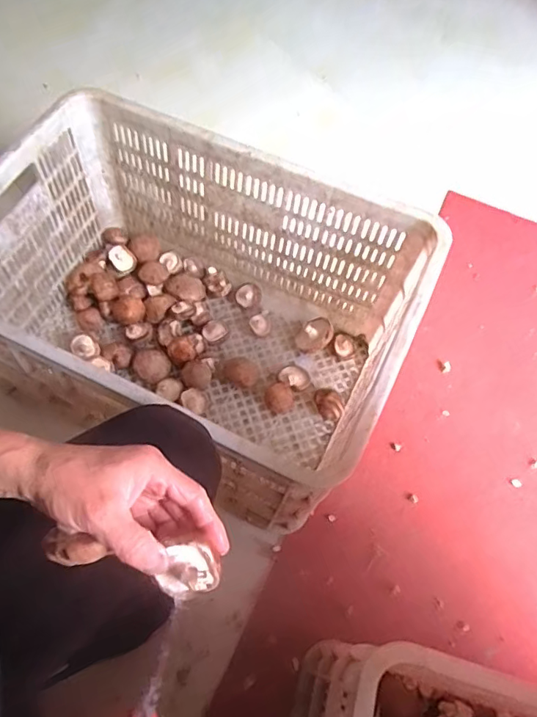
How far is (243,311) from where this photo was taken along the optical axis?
0.945 m

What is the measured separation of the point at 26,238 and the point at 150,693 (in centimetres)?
69.4

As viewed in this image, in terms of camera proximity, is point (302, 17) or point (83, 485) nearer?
point (83, 485)

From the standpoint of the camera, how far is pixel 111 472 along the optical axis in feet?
1.041

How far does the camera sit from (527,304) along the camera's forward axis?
1009mm

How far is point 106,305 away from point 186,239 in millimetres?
189

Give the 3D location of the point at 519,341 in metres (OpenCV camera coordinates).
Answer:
(0.452, -0.027, 0.976)

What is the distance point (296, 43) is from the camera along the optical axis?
139.5 cm

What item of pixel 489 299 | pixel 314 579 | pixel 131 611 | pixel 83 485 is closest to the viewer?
pixel 83 485

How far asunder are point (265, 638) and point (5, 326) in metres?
0.539

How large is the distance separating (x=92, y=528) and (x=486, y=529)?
2.228 ft

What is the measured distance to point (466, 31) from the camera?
1.470 metres

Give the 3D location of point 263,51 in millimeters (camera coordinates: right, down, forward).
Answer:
(-21, -803, 1384)

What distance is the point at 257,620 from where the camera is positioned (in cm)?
70.1

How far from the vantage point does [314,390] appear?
0.881 m

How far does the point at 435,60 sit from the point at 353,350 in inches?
39.41

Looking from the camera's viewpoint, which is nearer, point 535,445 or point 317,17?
point 535,445

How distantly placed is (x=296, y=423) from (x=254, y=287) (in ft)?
0.872

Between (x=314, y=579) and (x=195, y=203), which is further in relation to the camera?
(x=195, y=203)

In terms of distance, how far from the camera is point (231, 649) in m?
0.680

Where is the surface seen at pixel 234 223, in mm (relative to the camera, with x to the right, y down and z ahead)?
(-60, -217, 835)

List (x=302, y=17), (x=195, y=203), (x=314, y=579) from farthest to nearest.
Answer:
(x=302, y=17) > (x=195, y=203) > (x=314, y=579)

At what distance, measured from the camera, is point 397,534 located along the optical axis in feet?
2.563
